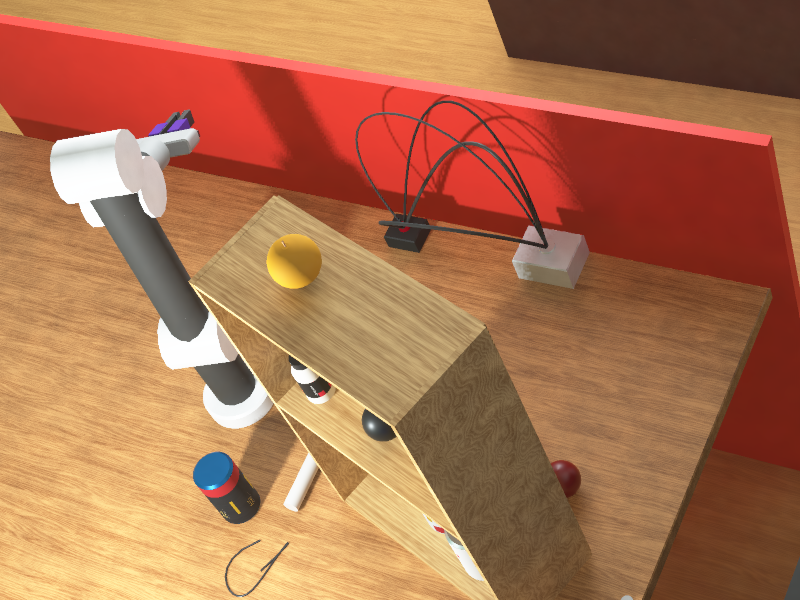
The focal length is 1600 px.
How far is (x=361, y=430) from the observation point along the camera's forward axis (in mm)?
2166

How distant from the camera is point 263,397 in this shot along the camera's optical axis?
8.506ft

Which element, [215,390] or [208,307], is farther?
[215,390]

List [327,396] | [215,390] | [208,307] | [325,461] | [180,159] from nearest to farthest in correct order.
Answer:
[208,307]
[327,396]
[325,461]
[215,390]
[180,159]

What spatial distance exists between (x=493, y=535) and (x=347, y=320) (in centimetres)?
37.2

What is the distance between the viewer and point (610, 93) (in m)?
3.755

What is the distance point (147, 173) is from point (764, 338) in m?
1.090

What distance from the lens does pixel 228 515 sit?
2.482 m

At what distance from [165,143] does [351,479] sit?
58.6 centimetres

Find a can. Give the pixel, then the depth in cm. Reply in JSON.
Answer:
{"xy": [226, 487], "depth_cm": 242.2}

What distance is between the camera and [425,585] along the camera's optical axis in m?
2.346

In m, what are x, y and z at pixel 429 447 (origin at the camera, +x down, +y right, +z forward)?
(0.172, 0.034, 1.864)

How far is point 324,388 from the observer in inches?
86.31

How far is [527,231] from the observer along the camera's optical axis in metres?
2.599

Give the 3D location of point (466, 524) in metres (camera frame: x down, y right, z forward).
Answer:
(0.281, 0.083, 2.004)

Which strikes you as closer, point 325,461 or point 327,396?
point 327,396

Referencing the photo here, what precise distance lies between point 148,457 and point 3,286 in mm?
542

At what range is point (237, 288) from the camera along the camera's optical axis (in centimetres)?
198.4
